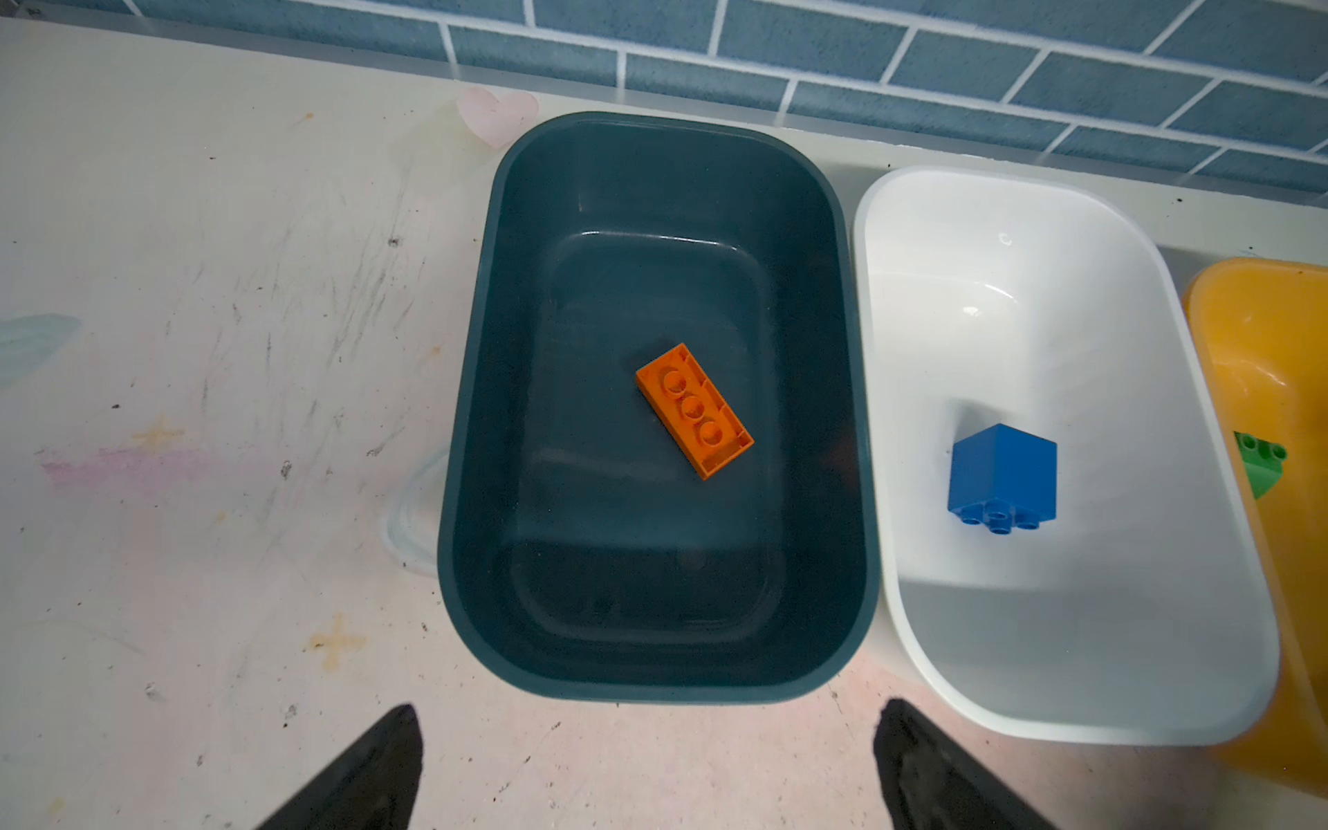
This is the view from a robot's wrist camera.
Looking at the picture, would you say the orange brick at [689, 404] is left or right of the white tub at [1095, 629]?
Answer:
Left
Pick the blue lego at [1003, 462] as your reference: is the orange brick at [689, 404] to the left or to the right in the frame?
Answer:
Left
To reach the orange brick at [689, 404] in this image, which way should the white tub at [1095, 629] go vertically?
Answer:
Up
